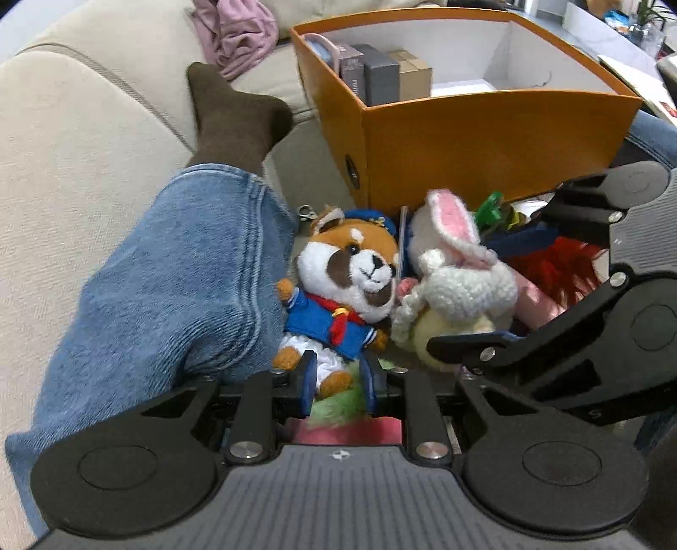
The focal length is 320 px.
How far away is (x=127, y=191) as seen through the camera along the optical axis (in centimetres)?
22.2

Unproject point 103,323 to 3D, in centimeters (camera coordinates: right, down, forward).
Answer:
(-11.0, 1.9, 11.4)

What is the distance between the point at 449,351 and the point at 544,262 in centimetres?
10.0

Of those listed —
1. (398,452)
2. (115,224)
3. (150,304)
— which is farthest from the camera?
(115,224)

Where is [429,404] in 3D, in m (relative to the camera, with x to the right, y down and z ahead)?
(0.024, 0.033, 0.078)

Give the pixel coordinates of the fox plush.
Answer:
[343, 288]

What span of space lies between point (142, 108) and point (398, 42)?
0.288m

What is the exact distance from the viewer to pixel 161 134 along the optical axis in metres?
0.276

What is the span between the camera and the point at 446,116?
151mm

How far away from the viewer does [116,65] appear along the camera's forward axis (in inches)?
8.12

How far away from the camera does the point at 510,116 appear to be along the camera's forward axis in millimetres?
156

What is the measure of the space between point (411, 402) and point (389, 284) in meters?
0.116

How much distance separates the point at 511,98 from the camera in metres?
0.143

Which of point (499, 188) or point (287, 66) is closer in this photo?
point (499, 188)

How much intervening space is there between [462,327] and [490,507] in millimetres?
125

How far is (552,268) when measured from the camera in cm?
17.8

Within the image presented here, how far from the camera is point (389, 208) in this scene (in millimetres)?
217
